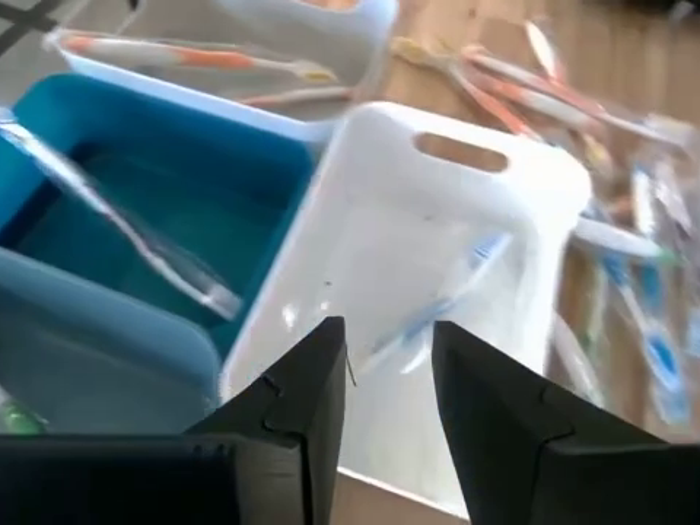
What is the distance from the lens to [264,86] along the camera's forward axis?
36.0 cm

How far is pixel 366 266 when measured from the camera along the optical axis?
0.309m

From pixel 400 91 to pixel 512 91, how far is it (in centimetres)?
9.0

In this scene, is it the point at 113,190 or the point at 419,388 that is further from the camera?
the point at 113,190

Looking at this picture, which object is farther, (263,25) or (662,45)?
(662,45)

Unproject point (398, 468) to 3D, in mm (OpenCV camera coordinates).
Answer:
(26, 108, 247)

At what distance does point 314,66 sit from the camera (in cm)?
37.1

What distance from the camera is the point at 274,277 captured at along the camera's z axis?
0.221m

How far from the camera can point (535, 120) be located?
0.372 m

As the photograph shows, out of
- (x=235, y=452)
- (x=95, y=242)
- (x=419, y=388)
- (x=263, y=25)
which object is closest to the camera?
(x=235, y=452)

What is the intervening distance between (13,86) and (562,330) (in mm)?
1910

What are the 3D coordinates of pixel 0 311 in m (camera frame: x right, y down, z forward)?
(-0.203, 0.028, 0.271)

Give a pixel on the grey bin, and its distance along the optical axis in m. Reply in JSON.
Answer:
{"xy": [96, 374], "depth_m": 0.266}

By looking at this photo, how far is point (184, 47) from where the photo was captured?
0.319 meters

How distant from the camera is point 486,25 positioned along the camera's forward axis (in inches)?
17.23

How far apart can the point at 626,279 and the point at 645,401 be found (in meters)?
0.074

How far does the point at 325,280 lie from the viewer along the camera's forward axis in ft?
0.990

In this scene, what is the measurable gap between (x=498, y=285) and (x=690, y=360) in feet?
0.388
